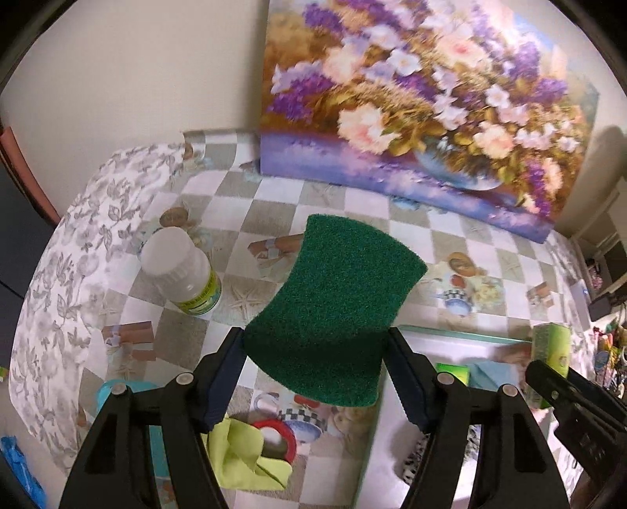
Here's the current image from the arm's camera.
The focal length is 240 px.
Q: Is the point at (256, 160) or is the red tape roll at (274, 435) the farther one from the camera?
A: The point at (256, 160) is more distant.
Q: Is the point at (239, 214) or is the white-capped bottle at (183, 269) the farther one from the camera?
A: The point at (239, 214) is more distant.
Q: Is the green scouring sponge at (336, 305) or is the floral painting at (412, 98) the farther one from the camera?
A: The floral painting is more distant.
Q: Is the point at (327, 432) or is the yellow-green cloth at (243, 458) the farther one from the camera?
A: The point at (327, 432) is more distant.
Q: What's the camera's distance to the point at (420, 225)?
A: It's roughly 33.0cm from the lens.
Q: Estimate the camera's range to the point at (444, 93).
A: The point at (444, 93) sits about 22.3cm away.
